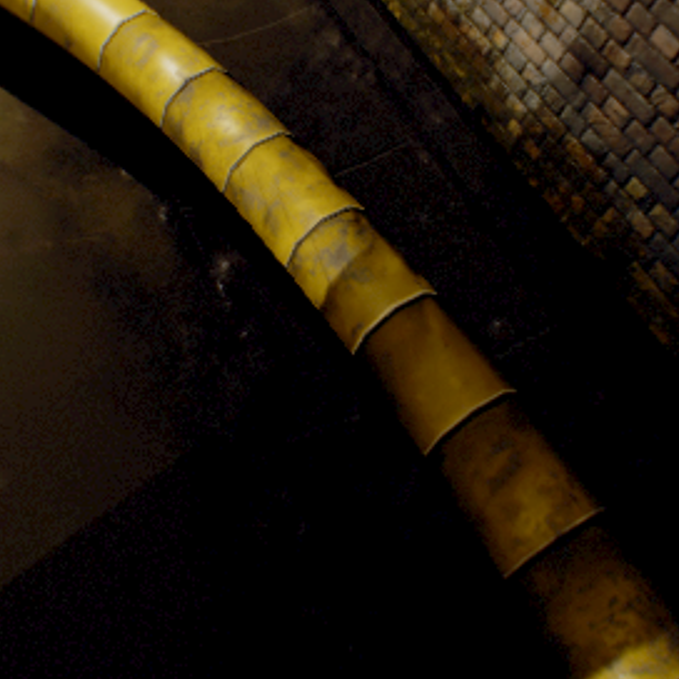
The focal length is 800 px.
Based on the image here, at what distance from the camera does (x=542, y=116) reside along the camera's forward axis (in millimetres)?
3662

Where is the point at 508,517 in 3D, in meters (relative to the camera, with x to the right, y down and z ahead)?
(0.56, 0.56, 2.80)

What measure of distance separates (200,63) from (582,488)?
93.6 inches

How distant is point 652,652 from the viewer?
2586mm

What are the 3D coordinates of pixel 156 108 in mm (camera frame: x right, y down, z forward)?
(-844, -1072, 3539)

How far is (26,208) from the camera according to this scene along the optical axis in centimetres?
364

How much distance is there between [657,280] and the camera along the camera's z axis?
133 inches

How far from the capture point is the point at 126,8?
3579 mm

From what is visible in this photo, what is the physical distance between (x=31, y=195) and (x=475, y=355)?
7.19 feet

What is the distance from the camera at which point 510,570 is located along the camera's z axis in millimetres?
2835

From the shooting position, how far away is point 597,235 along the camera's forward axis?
357 centimetres

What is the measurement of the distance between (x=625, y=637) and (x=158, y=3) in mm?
4113

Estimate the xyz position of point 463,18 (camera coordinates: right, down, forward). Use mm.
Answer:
(650, -1686, 3942)

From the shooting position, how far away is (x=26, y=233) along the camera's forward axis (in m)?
3.57

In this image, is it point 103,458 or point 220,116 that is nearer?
point 103,458

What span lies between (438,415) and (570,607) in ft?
2.34

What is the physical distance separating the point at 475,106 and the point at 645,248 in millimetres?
1200

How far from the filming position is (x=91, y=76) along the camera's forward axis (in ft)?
14.1

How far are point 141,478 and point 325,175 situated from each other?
1398mm
